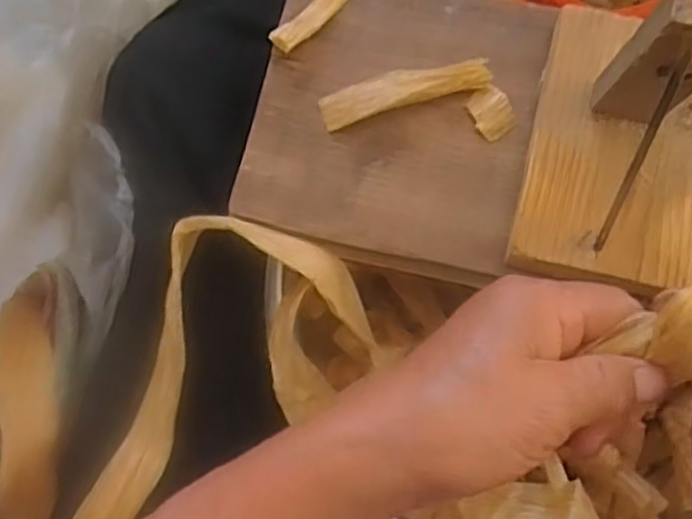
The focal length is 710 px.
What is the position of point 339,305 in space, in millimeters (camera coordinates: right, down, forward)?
(-3, 22, 346)

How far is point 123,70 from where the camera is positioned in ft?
1.357

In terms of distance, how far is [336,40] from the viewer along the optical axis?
0.388 m

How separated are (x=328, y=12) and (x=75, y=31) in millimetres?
135

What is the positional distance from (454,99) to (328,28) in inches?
3.13

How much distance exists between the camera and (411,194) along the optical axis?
1.206ft

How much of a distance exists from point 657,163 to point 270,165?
194 mm

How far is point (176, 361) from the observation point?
13.94 inches

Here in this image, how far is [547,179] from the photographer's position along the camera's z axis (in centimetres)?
34.5

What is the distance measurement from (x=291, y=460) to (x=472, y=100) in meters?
0.224

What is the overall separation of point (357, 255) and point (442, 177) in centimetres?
6.1

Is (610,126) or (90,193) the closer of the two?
(610,126)

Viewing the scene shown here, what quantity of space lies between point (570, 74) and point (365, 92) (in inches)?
4.13

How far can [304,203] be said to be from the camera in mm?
364

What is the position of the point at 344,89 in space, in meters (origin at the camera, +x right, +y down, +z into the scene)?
(-0.001, -0.089, 0.376)

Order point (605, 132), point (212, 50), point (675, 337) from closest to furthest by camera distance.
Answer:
point (675, 337)
point (605, 132)
point (212, 50)

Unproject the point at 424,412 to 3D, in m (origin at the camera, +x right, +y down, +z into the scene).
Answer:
(0.025, 0.048, 0.221)

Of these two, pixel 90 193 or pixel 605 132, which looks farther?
pixel 90 193

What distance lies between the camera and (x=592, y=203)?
0.340 m

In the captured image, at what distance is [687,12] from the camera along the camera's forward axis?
9.91 inches

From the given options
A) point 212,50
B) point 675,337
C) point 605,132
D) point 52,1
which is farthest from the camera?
point 212,50

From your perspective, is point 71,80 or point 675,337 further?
point 71,80

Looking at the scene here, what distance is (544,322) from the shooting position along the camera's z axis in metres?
0.244
